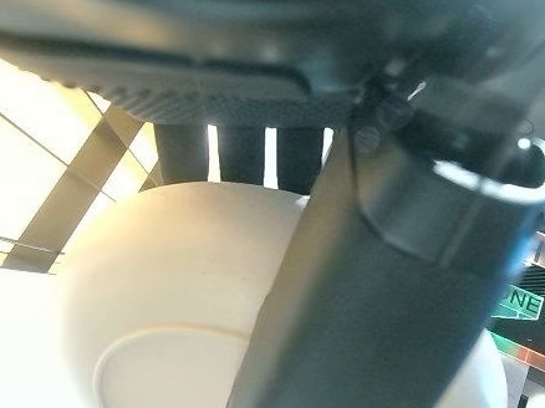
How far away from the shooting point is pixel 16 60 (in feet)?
0.211

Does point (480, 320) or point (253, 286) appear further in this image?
point (253, 286)

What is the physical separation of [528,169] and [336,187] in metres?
0.031

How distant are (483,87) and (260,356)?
0.225ft

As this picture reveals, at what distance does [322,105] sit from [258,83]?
0.012m

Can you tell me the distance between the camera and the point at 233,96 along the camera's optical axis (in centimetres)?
6.8

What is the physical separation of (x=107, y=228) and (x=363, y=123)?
0.245ft

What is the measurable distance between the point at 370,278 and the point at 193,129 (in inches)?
2.54

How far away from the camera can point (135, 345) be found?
0.327ft

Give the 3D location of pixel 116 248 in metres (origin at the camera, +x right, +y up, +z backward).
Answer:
(-0.040, -0.012, -0.100)

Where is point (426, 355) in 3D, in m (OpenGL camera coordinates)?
(0.028, -0.027, -0.065)

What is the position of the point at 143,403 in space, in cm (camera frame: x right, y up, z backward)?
(-3.8, -5.9, -11.0)

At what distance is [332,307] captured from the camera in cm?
6.7

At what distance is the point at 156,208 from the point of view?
10.1 centimetres

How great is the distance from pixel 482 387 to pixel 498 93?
0.267 feet

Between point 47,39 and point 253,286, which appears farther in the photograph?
point 253,286

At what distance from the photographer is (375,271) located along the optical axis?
0.060m

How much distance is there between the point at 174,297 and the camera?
93mm

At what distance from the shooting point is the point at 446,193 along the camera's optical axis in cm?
5.4

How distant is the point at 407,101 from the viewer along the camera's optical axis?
0.199 feet
